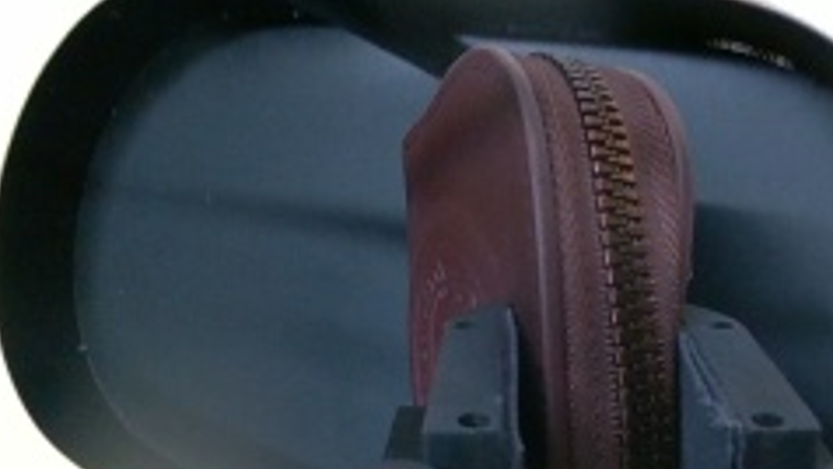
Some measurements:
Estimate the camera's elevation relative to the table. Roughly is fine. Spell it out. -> seven inches
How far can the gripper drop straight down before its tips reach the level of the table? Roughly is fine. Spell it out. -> three inches
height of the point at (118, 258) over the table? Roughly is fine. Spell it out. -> zero inches
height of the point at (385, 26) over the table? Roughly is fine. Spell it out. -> one inch
